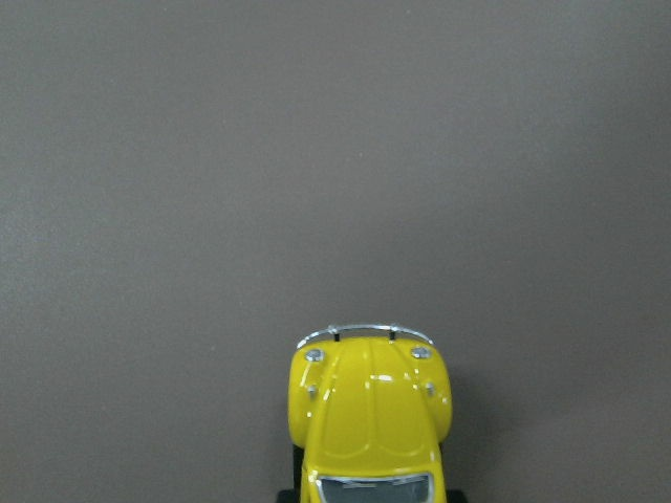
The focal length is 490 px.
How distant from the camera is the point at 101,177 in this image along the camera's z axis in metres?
0.209

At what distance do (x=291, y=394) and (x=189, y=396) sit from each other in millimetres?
62

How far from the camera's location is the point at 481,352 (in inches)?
7.31

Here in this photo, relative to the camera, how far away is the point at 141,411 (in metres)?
0.178

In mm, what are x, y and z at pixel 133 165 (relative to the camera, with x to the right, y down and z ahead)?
(-87, -38, 211)

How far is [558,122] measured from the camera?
220mm

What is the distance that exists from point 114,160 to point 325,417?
15.2 centimetres

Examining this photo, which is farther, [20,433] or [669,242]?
[669,242]

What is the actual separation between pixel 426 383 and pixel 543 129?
0.143m

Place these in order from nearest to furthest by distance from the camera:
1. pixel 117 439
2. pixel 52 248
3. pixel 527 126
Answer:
pixel 117 439 → pixel 52 248 → pixel 527 126

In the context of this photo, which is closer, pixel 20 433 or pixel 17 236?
pixel 20 433

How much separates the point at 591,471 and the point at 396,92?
0.565 ft

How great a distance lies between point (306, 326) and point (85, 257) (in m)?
0.094

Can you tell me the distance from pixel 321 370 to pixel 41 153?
166 mm

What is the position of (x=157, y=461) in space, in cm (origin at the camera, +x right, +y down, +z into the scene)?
(-6.3, 7.4, 17.3)

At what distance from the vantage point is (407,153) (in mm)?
214

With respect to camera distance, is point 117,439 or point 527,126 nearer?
point 117,439

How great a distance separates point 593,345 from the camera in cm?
18.7

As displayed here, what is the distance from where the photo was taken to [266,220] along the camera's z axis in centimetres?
20.3

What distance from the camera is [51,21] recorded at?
0.235m

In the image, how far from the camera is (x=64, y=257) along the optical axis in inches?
7.76

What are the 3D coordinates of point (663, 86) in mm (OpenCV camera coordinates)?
(154, -78, 227)

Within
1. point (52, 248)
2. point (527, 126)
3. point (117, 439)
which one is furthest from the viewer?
point (527, 126)
